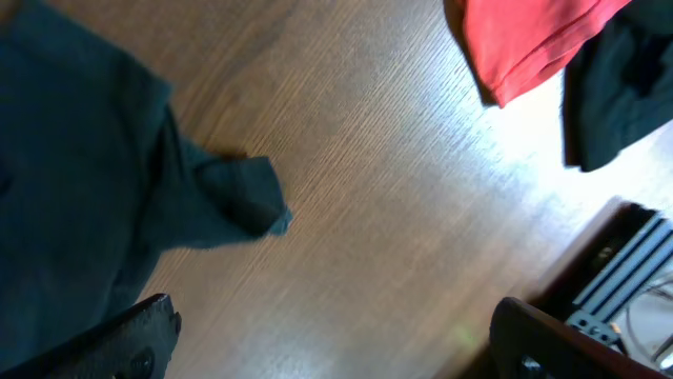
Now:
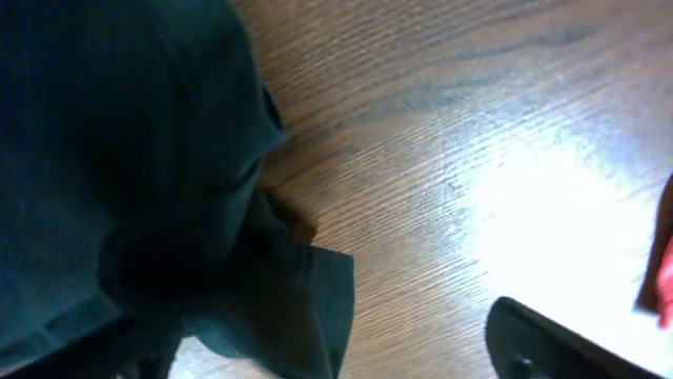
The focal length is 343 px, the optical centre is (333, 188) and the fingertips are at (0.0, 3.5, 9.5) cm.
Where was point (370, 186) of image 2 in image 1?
[261, 114]
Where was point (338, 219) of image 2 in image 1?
[255, 144]
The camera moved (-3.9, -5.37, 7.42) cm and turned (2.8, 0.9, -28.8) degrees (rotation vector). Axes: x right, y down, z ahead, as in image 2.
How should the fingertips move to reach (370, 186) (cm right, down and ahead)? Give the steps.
Same point in image 1: (261, 114)
Lens distortion: small
With the camera's turn undone = (261, 114) rotated by (-2.8, -0.9, 28.8) degrees = (297, 104)
Parallax in y = 104 - 186 = -82 px
Pixels from centre = 104 - 188 = -84 px
Depth = (focal length * move down - pixels from centre * move ahead) / parallax = (343 * (-5.37) - (-84) * 7.42) / (-82) = (-1841.91 - (-623.28)) / (-82) = -1218.63 / (-82) = 14.9 cm
Right of the camera = (x - centre x) * depth / focal length = (370 - 333) * 14.9 / 343 = 1.6 cm
Down from the camera = (y - centre y) * depth / focal length = (186 - 188) * 14.9 / 343 = -0.1 cm
From the fingertips = (right, down, depth) - fingertips = (1.6, -0.1, 14.9) - (0.0, 3.5, 9.5) = (1.6, -3.6, 5.4) cm
Is that point where the fingertips would close? no
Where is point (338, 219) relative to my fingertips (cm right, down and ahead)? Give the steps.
Same point in image 1: (255, 144)
Lens distortion: small
With the camera's turn undone = (255, 144) rotated by (-2.8, -0.9, 28.8) degrees = (277, 127)
Parallax in y = 127 - 219 = -92 px
Pixels from centre = 127 - 188 = -61 px
Depth = (focal length * move down - pixels from centre * move ahead) / parallax = (343 * (-5.37) - (-61) * 7.42) / (-92) = (-1841.91 - (-452.62)) / (-92) = -1389.29 / (-92) = 15.1 cm
Right of the camera = (x - centre x) * depth / focal length = (338 - 333) * 15.1 / 343 = 0.2 cm
Down from the camera = (y - centre y) * depth / focal length = (219 - 188) * 15.1 / 343 = 1.4 cm
From the fingertips = (right, down, depth) - fingertips = (0.2, 1.4, 15.1) - (0.0, 3.5, 9.5) = (0.2, -2.1, 5.6) cm
Is that point where the fingertips would close? no
